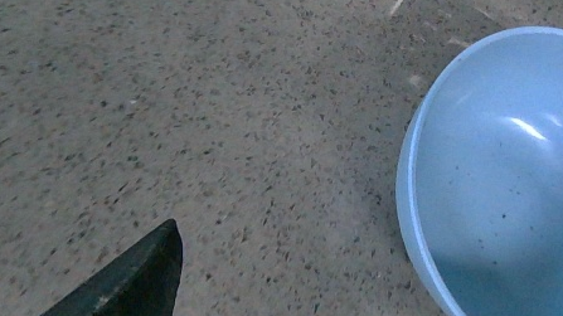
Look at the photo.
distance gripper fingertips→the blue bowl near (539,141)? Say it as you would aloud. seven inches
